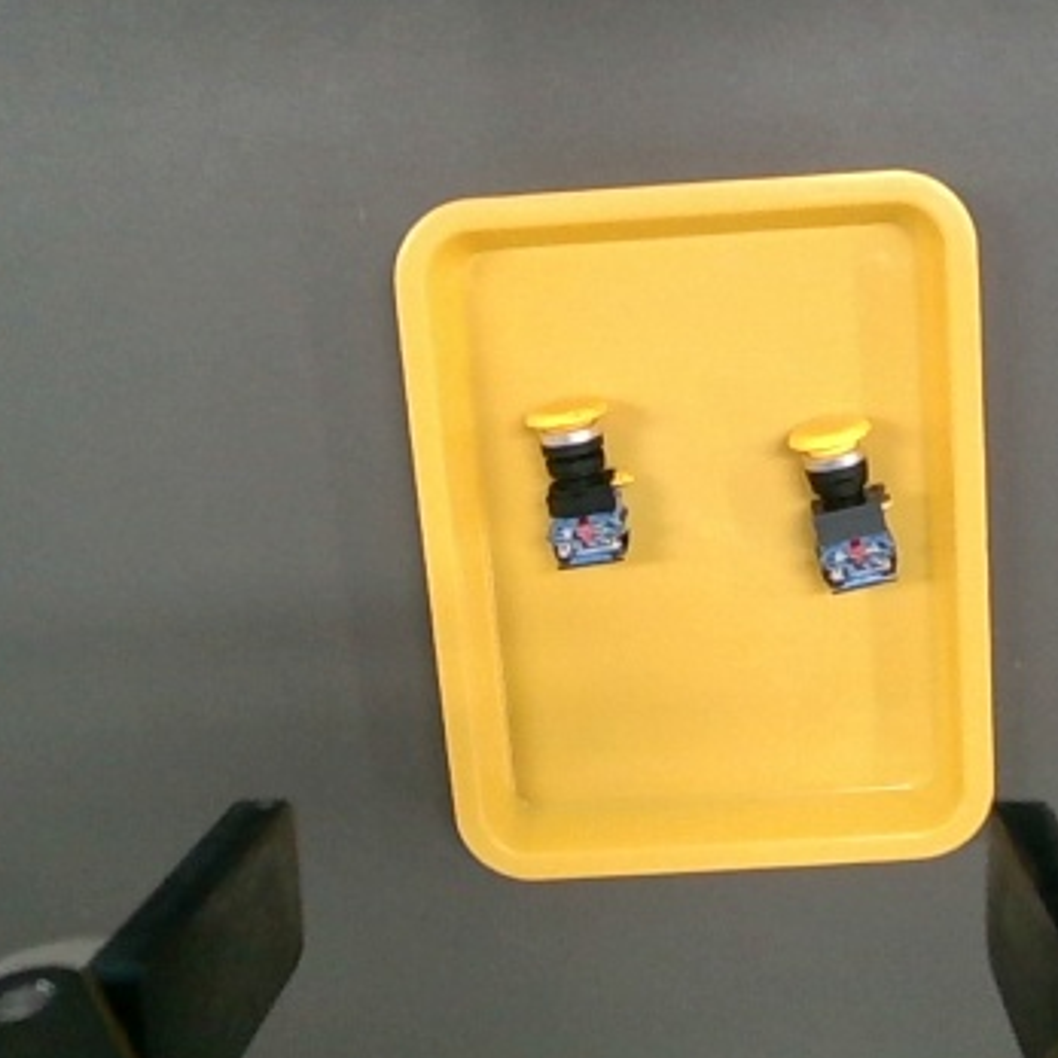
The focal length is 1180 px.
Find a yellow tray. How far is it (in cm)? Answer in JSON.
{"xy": [678, 705], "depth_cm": 60.0}
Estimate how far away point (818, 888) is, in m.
0.616
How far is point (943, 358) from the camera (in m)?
0.546
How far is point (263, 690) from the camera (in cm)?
60.7
